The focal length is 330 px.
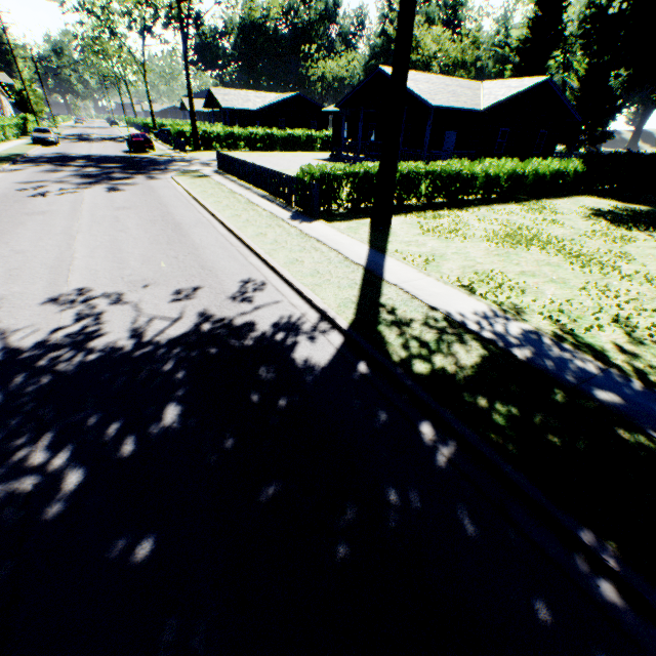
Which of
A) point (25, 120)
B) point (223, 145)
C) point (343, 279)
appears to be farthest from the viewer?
point (25, 120)

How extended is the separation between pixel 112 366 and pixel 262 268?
176 inches

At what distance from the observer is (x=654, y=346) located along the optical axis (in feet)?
19.9

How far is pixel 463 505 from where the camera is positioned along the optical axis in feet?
11.0

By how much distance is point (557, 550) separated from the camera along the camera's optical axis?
119 inches

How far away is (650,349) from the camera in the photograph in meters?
6.02

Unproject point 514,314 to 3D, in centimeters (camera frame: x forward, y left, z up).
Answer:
(671, -381, 28)

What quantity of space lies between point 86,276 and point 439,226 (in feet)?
38.1

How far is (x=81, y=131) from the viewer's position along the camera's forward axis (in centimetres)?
6234

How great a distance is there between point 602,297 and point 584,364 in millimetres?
3691

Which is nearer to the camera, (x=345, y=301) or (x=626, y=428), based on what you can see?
(x=626, y=428)

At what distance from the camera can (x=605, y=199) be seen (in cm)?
2053

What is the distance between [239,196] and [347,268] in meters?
9.99

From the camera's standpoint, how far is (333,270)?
8328 millimetres

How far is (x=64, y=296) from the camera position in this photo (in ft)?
22.1

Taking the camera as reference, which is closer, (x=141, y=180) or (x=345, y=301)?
(x=345, y=301)

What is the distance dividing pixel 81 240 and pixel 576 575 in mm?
12599

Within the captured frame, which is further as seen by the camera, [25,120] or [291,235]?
[25,120]

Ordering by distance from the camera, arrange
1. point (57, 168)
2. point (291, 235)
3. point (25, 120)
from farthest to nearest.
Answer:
point (25, 120)
point (57, 168)
point (291, 235)

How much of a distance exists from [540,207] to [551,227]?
4279 mm

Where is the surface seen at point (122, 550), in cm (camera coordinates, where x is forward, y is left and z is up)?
(286, 179, -194)

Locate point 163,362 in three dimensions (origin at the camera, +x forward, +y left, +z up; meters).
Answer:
(5.07, 2.55, -0.53)

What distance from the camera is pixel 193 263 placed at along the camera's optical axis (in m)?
8.55
